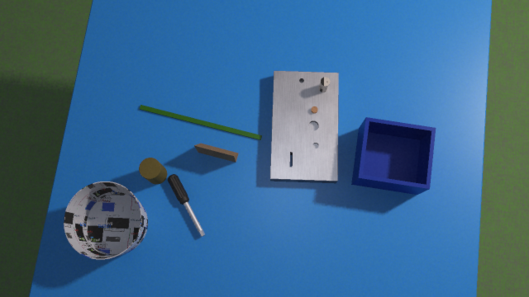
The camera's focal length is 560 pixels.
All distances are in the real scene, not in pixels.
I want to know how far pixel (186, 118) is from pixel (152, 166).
~12.7 centimeters.
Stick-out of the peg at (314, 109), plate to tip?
~0.7 centimeters.
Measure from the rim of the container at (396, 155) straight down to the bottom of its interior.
~7.2 centimeters.
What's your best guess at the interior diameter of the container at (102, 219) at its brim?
~12.5 centimeters.
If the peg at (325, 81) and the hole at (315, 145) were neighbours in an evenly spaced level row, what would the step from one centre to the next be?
~10.9 centimeters.
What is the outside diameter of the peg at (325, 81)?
~1.7 centimeters.
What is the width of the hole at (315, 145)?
~1.1 centimeters.
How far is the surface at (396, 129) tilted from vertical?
~1°.
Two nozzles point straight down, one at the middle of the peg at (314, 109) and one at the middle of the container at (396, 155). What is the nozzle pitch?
~16.2 centimeters.
